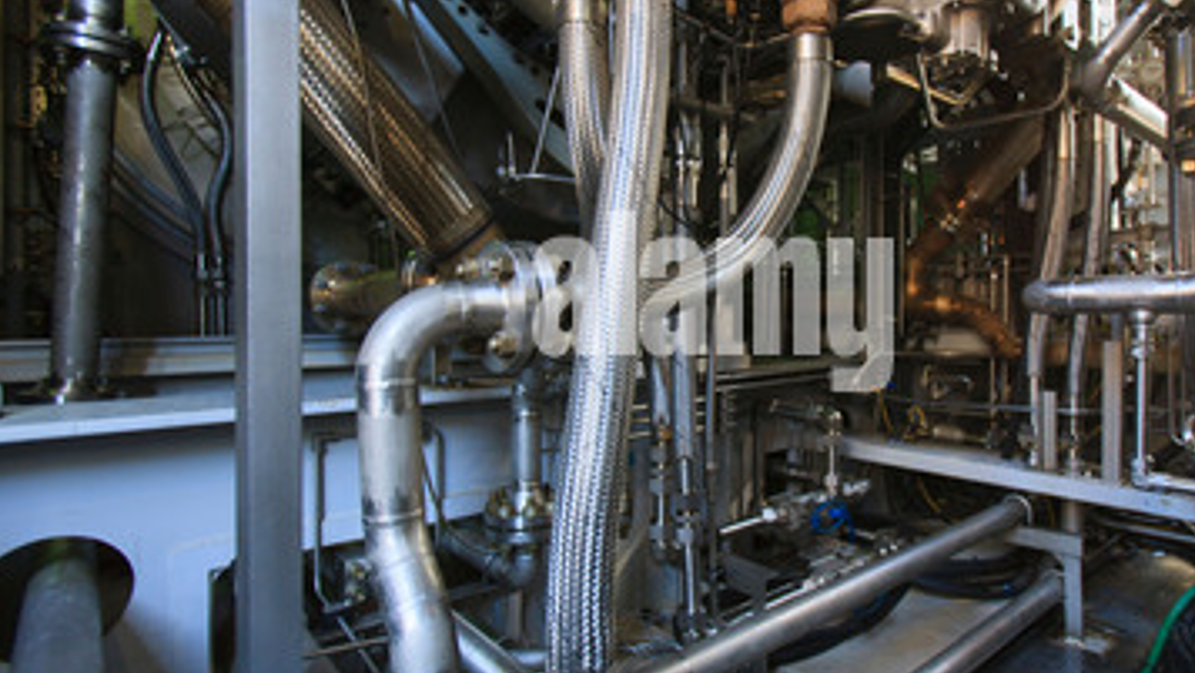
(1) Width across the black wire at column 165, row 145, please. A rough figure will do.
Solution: About 4 centimeters.
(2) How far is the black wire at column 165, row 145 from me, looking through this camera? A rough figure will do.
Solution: About 159 centimeters from the camera.
